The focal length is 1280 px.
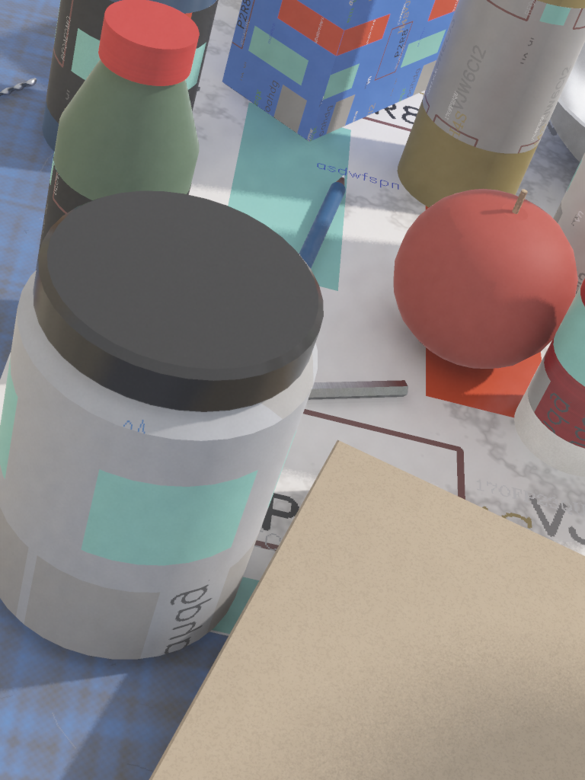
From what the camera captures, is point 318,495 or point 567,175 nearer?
point 318,495

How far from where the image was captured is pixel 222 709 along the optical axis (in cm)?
35.7

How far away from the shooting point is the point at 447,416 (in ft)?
1.689

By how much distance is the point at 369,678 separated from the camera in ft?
1.239

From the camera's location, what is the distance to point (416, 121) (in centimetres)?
62.1

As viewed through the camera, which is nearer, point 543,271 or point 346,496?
point 346,496

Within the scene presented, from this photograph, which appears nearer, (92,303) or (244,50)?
(92,303)

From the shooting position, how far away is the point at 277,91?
0.638 metres

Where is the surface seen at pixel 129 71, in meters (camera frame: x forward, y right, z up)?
(0.398, -0.051, 0.099)

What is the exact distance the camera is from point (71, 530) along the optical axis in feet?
1.150

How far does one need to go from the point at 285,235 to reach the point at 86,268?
0.254m

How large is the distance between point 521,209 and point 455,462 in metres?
0.105

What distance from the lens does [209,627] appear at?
1.310 feet

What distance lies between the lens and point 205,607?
38.5 centimetres

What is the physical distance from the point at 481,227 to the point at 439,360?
2.61 inches

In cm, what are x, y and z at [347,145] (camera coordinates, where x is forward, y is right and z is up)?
(64.7, 2.8, 12.3)

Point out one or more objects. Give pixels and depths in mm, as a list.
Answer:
- jar (148,418): 321 mm

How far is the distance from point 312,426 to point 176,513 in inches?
6.07
